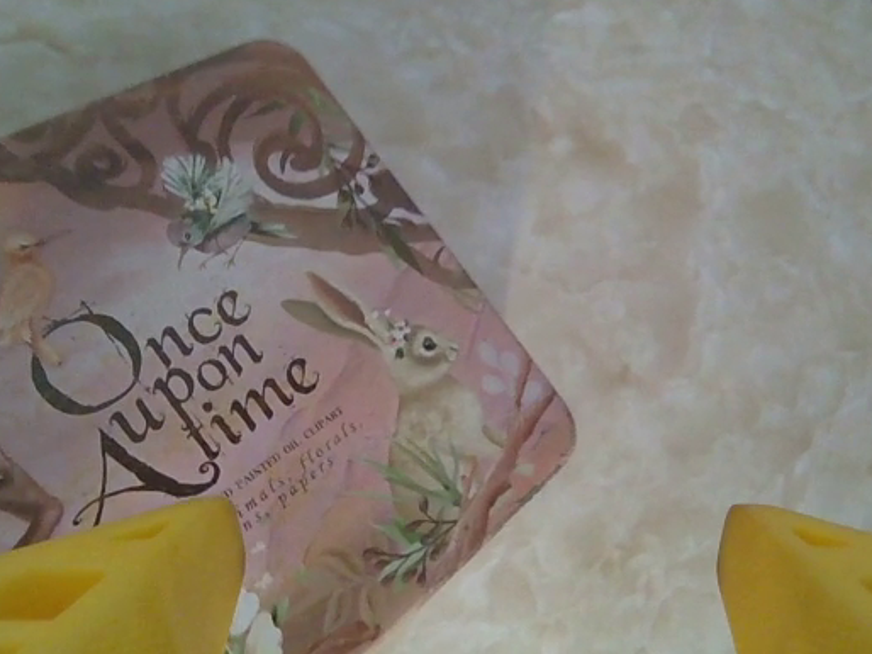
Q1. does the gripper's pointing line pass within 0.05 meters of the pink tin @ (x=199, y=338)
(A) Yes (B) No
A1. B

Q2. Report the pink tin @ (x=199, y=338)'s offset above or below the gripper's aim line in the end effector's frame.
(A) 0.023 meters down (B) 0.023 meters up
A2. A

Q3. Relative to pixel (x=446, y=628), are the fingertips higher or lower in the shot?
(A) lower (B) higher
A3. B

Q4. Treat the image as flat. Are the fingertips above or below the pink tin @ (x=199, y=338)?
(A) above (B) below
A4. B

